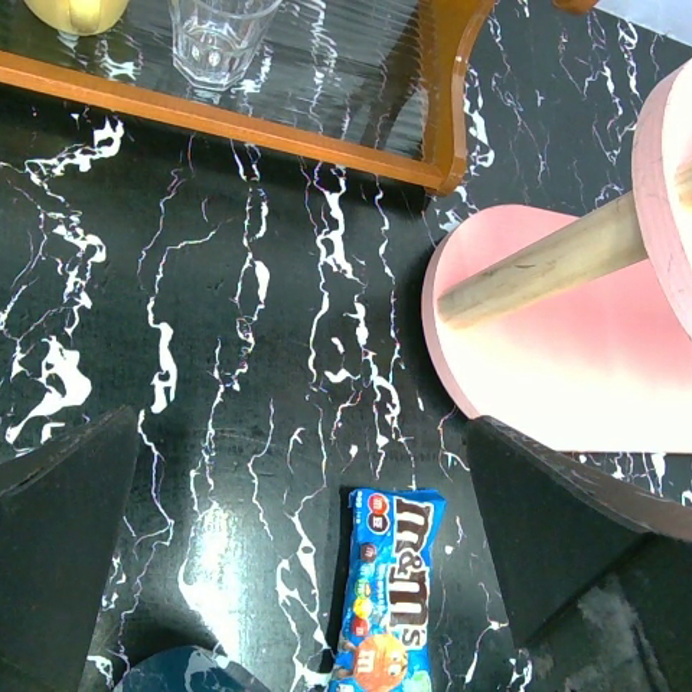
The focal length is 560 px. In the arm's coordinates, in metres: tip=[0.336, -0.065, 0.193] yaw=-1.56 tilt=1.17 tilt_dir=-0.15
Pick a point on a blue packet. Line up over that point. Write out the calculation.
Blue packet: at (382, 656)
Going straight down, the gripper lands at: (188, 467)
Error right in the picture ≈ 0.108 m
Error up in the picture ≈ -0.099 m
Picture right, in the arm's axes = (cos(yaw), sin(yaw)) = (cos(-1.56), sin(-1.56)) = (0.011, -1.000)
Picture up, in the arm's axes = (-sin(yaw), cos(yaw)) = (1.000, 0.011)
Move = error right × picture right + error up × picture up = 0.108 × (0.011, -1.000) + (-0.099) × (1.000, 0.011) = (-0.098, -0.109) m
New position = tip + move = (0.336, -0.065) + (-0.098, -0.109) = (0.238, -0.174) m
Distance to move = √((-0.098)² + (-0.109)²) = 0.147 m
Lined up before moving (within 0.02 m)? 0.147 ≥ 0.02, so no
